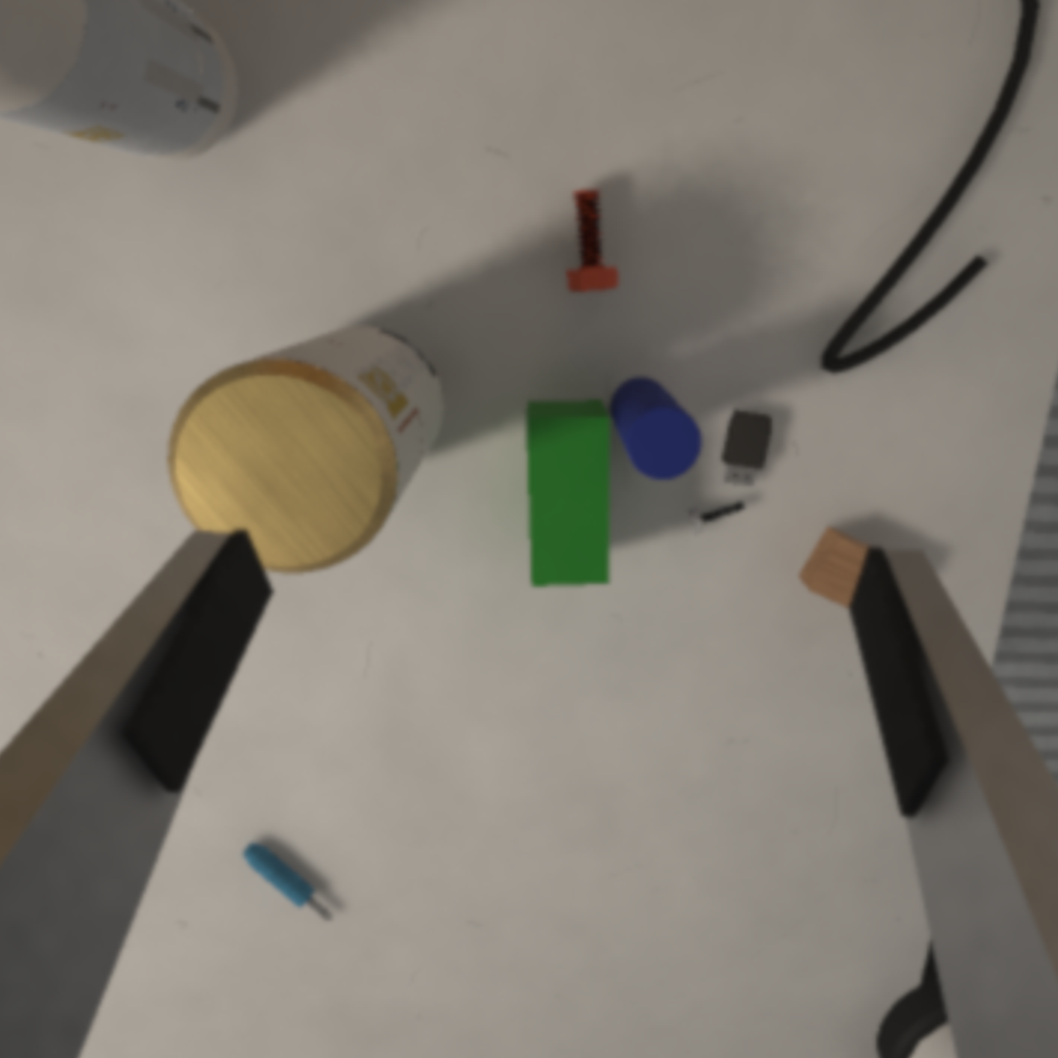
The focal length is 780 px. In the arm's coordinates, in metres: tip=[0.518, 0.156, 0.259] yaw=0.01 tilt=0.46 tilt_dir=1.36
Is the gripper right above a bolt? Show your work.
Bolt: at (588, 245)
Spot straight below the gripper: (547, 365)
Error right in the picture ~ 0.018 m
Error up in the picture ~ 0.052 m
Picture right, in the arm's axes = (cos(yaw), sin(yaw)) = (cos(0.01), sin(0.01)) = (1.000, 0.010)
Picture up, in the arm's axes = (-sin(yaw), cos(yaw)) = (-0.010, 1.000)
Move = error right * picture right + error up * picture up = 0.018 * (1.000, 0.010) + 0.052 * (-0.010, 1.000) = (0.017, 0.052) m
Goal = tip + move = (0.518, 0.156) + (0.017, 0.052) = (0.535, 0.208) m
Length of the move = sqrt(0.017**2 + 0.052**2) = 0.055 m
Lined up (within 0.02 m)? 0.055 >= 0.02, so no
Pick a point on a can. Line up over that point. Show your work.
Can: at (308, 445)
Spot straight below the gripper: (547, 365)
Error right in the picture ~ -0.070 m
Error up in the picture ~ -0.007 m
Picture right, in the arm's axes = (cos(yaw), sin(yaw)) = (cos(0.01), sin(0.01)) = (1.000, 0.010)
Picture up, in the arm's axes = (-sin(yaw), cos(yaw)) = (-0.010, 1.000)
Move = error right * picture right + error up * picture up = -0.070 * (1.000, 0.010) + (-0.007) * (-0.010, 1.000) = (-0.070, -0.008) m
Goal = tip + move = (0.518, 0.156) + (-0.070, -0.008) = (0.448, 0.148) m
Length of the move = sqrt((-0.070)**2 + (-0.008)**2) = 0.070 m
Lined up already (within 0.02 m)? 0.070 >= 0.02, so no
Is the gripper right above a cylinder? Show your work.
Cylinder: at (654, 430)
Spot straight below the gripper: (547, 365)
Error right in the picture ~ 0.038 m
Error up in the picture ~ -0.012 m
Picture right, in the arm's axes = (cos(yaw), sin(yaw)) = (cos(0.01), sin(0.01)) = (1.000, 0.010)
Picture up, in the arm's axes = (-sin(yaw), cos(yaw)) = (-0.010, 1.000)
Move = error right * picture right + error up * picture up = 0.038 * (1.000, 0.010) + (-0.012) * (-0.010, 1.000) = (0.038, -0.012) m
Goal = tip + move = (0.518, 0.156) + (0.038, -0.012) = (0.556, 0.144) m
Length of the move = sqrt(0.038**2 + (-0.012)**2) = 0.040 m
Lined up (within 0.02 m)? 0.040 >= 0.02, so no
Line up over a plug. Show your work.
Plug: at (746, 445)
Spot straight below the gripper: (547, 365)
Error right in the picture ~ 0.090 m
Error up in the picture ~ -0.034 m
Picture right, in the arm's axes = (cos(yaw), sin(yaw)) = (cos(0.01), sin(0.01)) = (1.000, 0.010)
Picture up, in the arm's axes = (-sin(yaw), cos(yaw)) = (-0.010, 1.000)
Move = error right * picture right + error up * picture up = 0.090 * (1.000, 0.010) + (-0.034) * (-0.010, 1.000) = (0.090, -0.033) m
Goal = tip + move = (0.518, 0.156) + (0.090, -0.033) = (0.608, 0.123) m
Length of the move = sqrt(0.090**2 + (-0.033)**2) = 0.096 m
Lined up already (within 0.02 m)? 0.096 >= 0.02, so no
